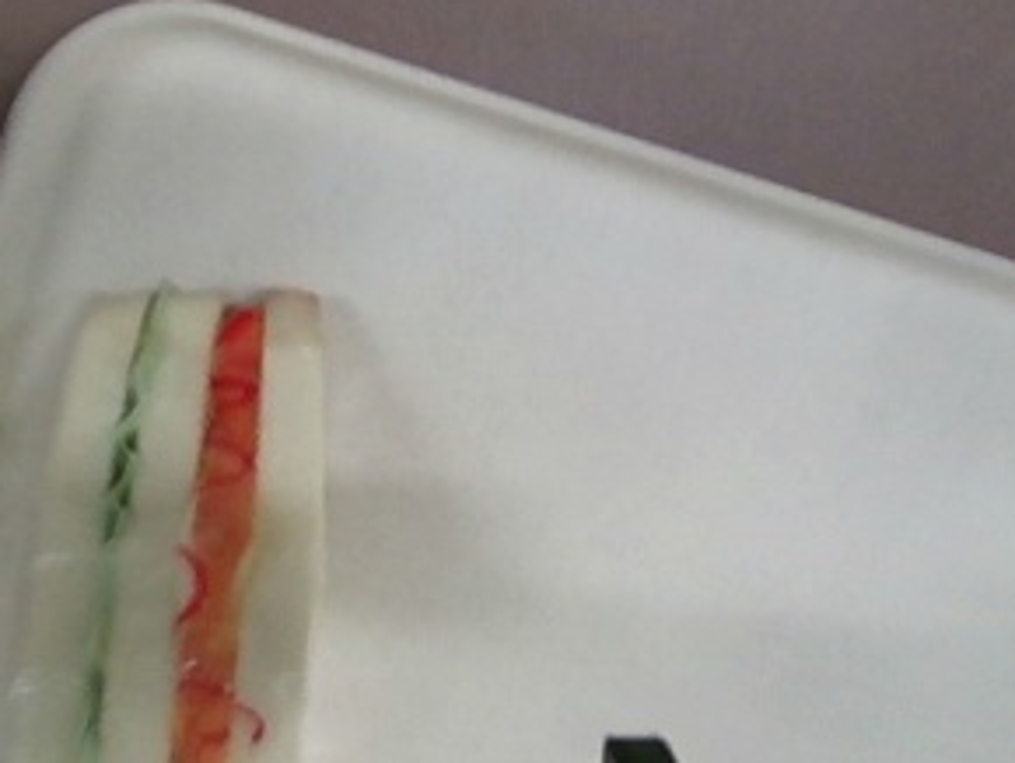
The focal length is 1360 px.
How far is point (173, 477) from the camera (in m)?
0.255
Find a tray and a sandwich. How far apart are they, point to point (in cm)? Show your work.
Tray: pixel (813, 523), depth: about 29.3 cm
Sandwich: pixel (166, 680), depth: about 22.8 cm
Gap in the image plane: about 12.9 cm
Depth gap = 29.3 - 22.8 = 6.5 cm
Total distance = sqrt(gap in the image plane^2 + depth gap^2) = sqrt(12.9^2 + 6.5^2) = 14.4 cm
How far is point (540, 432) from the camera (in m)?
0.286
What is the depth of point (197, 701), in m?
0.226
